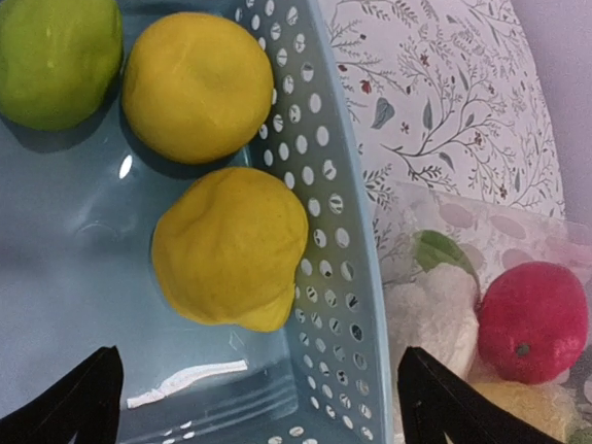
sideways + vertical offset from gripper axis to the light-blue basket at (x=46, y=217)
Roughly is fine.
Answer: 11cm to the left and 1cm up
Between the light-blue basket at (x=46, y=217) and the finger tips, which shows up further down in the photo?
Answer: the finger tips
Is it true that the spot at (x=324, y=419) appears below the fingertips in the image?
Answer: yes
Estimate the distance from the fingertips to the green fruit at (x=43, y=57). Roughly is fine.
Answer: 13cm
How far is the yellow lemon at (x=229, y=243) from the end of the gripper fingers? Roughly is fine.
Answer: 5cm
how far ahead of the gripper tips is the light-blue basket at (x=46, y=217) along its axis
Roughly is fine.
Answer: 7cm
